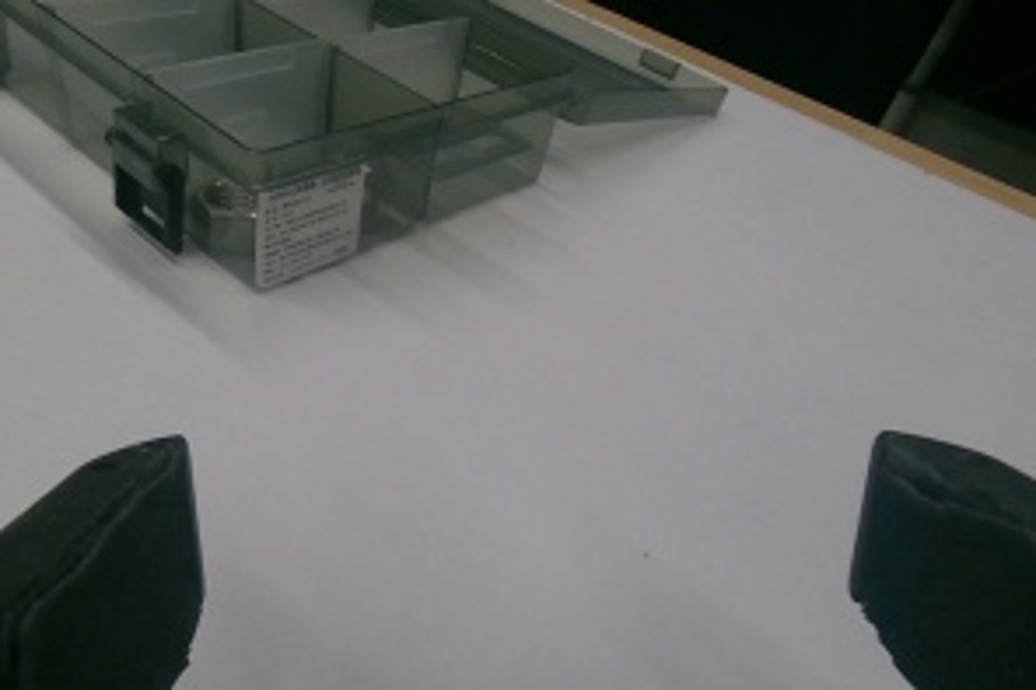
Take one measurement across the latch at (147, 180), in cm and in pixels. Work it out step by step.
Physical span ≈ 3.1 cm
Edges: (147, 113), (147, 232)
Span in pixels = 232 - 113 = 119 px
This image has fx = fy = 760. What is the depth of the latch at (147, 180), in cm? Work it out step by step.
Depth = focal length · physical span / span in pixels = 760 · 3.1 / 119 = 19.8 cm
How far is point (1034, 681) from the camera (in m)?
0.068
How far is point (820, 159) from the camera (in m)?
0.351
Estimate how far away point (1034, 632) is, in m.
0.067
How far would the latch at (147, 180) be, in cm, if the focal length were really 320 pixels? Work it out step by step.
Depth = focal length · physical span / span in pixels = 320 · 3.1 / 119 = 8.3 cm
